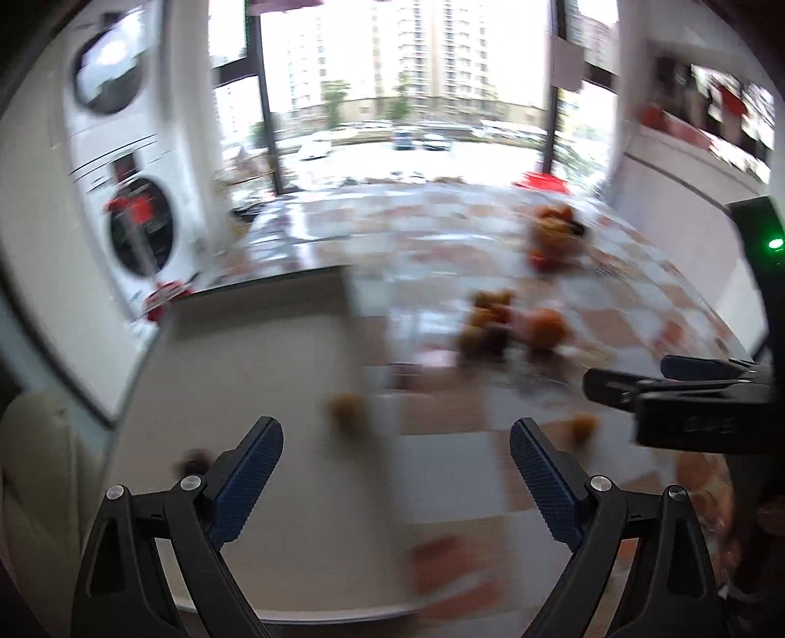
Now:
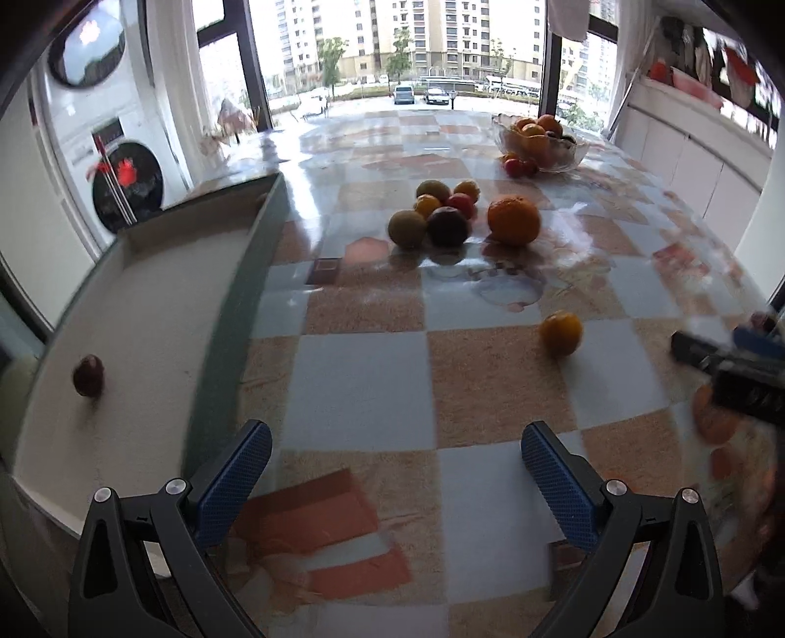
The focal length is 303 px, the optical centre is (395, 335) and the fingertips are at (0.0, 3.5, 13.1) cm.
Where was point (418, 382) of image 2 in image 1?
[489, 469]
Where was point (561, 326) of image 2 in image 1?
[583, 419]
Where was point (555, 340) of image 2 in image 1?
[579, 430]
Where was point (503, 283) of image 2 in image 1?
[538, 385]
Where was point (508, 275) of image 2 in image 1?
[541, 378]
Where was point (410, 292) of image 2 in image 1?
[473, 397]
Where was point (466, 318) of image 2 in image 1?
[515, 417]
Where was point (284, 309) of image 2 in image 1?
[380, 411]
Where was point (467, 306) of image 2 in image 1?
[514, 407]
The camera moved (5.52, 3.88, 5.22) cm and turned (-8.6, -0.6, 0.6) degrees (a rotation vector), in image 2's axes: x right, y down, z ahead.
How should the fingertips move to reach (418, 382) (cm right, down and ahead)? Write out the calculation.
Same point in image 1: (489, 469)
Lens distortion: too large to triangulate
Depth ≈ 14.0 cm
Right of the camera = (x - centre x) * depth / focal length = (418 - 395) * 14.0 / 303 = 1.1 cm
Down from the camera = (y - centre y) * depth / focal length = (382 - 335) * 14.0 / 303 = 2.2 cm
Offset = (right, down, depth) - fingertips = (1.1, 2.2, 14.0) - (0.0, 3.5, 13.1) = (1.1, -1.3, 0.9) cm
Would the fingertips close on that exact spot? maybe
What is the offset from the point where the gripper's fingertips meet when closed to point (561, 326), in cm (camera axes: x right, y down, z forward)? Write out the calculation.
Same point in image 1: (583, 419)
Lens distortion: too large to triangulate
Depth ≈ 13.3 cm
Right of the camera ≈ 8.2 cm
Down from the camera ≈ -0.4 cm
Offset = (right, down, depth) - fingertips = (8.2, -0.4, 13.3) - (0.0, 3.5, 13.1) = (8.2, -3.9, 0.2) cm
Would the fingertips close on that exact spot? no
